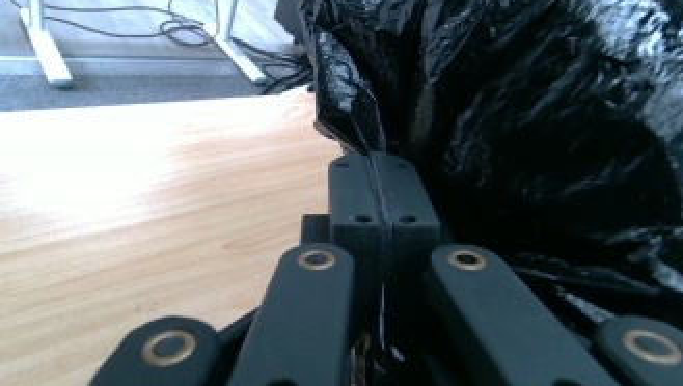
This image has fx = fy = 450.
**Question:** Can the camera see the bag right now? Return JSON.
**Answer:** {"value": true}

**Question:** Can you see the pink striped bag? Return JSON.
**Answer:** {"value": false}

